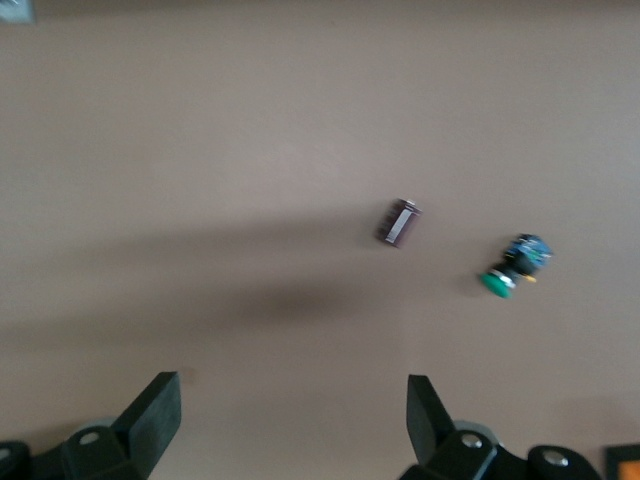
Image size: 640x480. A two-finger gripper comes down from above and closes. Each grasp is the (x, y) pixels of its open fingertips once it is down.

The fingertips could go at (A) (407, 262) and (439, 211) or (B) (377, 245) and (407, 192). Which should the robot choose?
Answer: B

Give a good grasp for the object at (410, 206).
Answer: [[379, 209], [412, 232]]

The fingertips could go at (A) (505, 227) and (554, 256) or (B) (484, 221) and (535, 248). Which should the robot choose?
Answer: A

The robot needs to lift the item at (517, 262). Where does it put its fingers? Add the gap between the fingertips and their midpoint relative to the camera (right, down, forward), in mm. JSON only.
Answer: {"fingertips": [[497, 248], [530, 284]], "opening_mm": 64, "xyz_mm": [233, 31, 470]}

